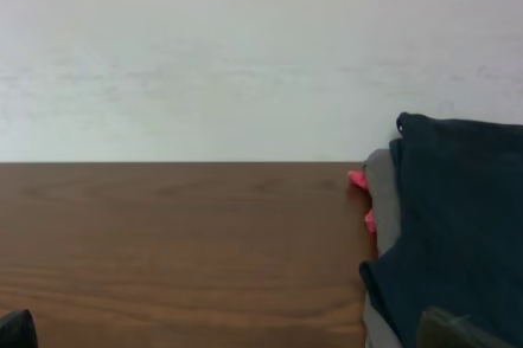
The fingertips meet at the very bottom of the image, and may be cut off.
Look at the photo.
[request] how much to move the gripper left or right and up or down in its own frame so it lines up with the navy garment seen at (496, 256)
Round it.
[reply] 0.22 m right and 0.10 m down.
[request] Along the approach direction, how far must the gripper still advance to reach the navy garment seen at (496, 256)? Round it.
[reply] 0.20 m.
